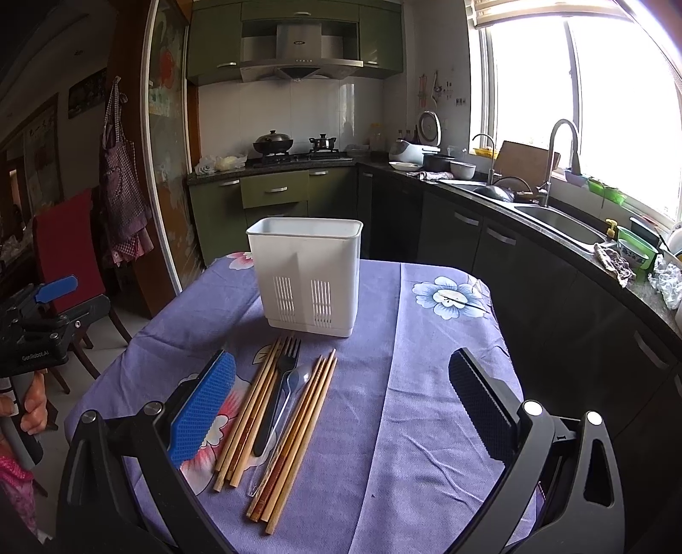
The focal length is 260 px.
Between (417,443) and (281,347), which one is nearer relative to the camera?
(417,443)

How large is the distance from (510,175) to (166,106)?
2.050 metres

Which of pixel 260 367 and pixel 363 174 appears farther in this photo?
pixel 363 174

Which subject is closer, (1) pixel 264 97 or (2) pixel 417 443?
(2) pixel 417 443

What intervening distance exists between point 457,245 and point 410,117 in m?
1.501

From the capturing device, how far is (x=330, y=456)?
225 millimetres

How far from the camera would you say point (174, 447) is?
57 mm

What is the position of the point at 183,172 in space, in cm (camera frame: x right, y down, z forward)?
(-112.0, -78.3, 153.5)

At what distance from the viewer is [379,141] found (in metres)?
2.260

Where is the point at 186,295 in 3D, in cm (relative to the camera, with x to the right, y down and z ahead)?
(-31.6, 2.8, 48.0)

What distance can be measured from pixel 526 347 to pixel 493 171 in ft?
3.143

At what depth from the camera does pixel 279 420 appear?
26.1 cm

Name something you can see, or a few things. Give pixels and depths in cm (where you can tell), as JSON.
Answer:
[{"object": "white slotted utensil holder", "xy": [308, 275], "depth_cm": 32.9}, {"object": "sink", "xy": [567, 222]}, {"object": "purple flowered tablecloth", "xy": [418, 384], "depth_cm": 30.0}, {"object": "clear spoon", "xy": [290, 392]}]

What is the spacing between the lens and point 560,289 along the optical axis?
53.2 centimetres

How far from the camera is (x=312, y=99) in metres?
1.959

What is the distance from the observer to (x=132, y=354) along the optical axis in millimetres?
324

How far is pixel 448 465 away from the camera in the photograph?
0.203m

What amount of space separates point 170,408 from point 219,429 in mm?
230
